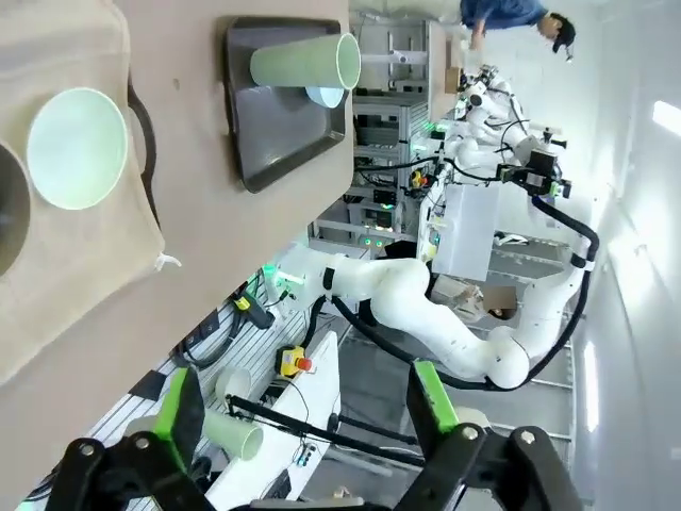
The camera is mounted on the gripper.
Range to the spot at (284, 78)? [mm] A rough figure will do. Answer: It's about 540mm away.
Looking at this photo, is the spot at (103, 349) farther from the camera than the spot at (601, 406)? True or false? Answer: false
Estimate the distance between the camera and the spot at (99, 170). [mm] A rough figure will do. Answer: About 323mm.
Pick the farther one: the spot at (353, 193) or the spot at (176, 405). Answer: The spot at (353, 193) lies farther out.
Please tell me the depth of the spot at (635, 201) as seen from the camera. [mm] A rough figure will do. Answer: Approximately 2639mm.
Next, the distance between the spot at (601, 406) and the spot at (635, 201). [mm] A rough figure will do. Answer: I'd say 1793mm.
Say how far the spot at (99, 170) is from the spot at (284, 78). [mm] A rough figure will do. Answer: Somewhere around 328mm.
How long would a straight line from the spot at (353, 193) to the spot at (103, 349) be? [mm] A rough figure will do. Answer: Roughly 2195mm in a straight line.
